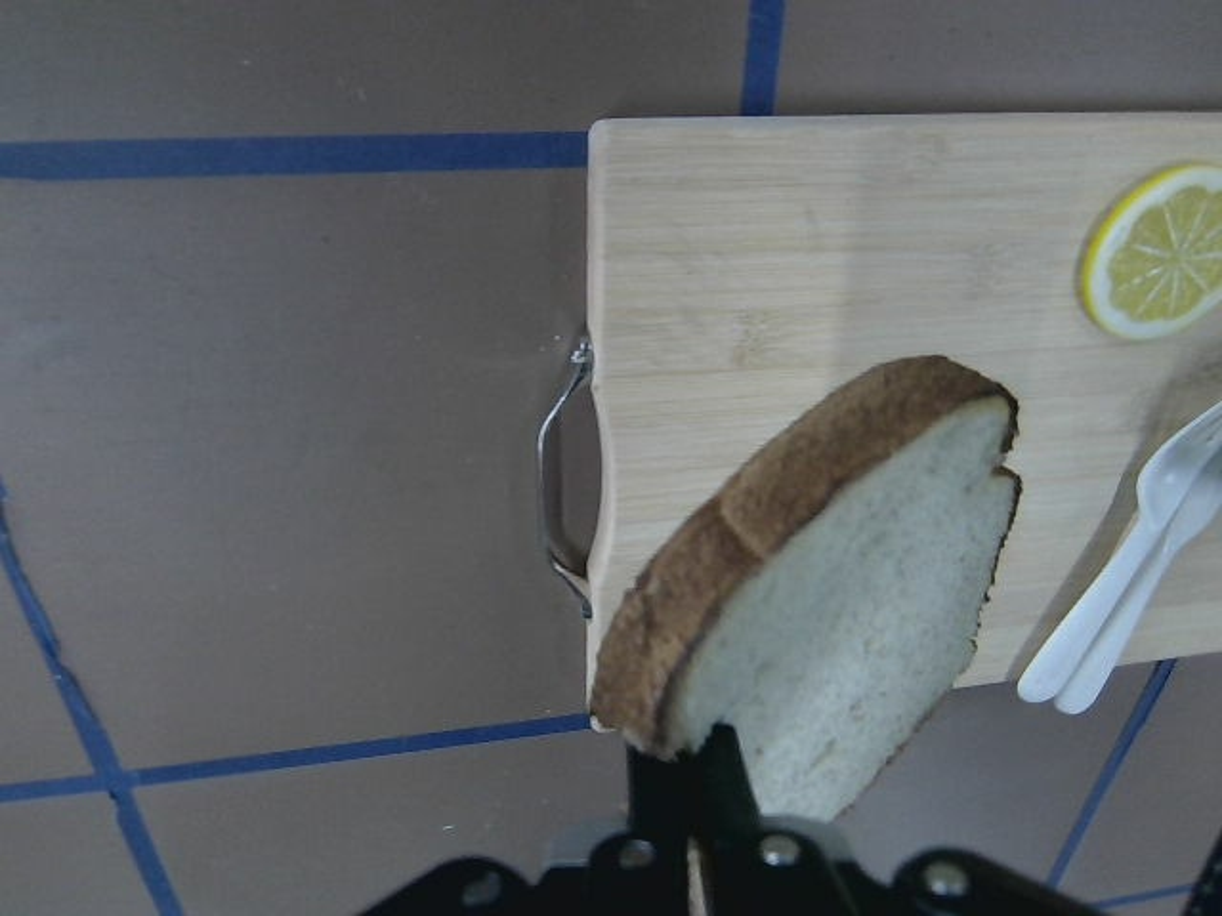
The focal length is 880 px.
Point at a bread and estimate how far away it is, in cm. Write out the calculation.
Location: (804, 615)
Edges: (694, 749), (1000, 385)
Size in pixels = √((1000 − 694)² + (749 − 385)²) = 476 px
True size ≈ 9.2 cm
Depth = focal length × true size / size in pixels = 880 × 9.2 / 476 = 17.0 cm
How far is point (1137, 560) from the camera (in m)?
0.355
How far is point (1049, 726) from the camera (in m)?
0.442
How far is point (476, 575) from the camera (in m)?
0.324
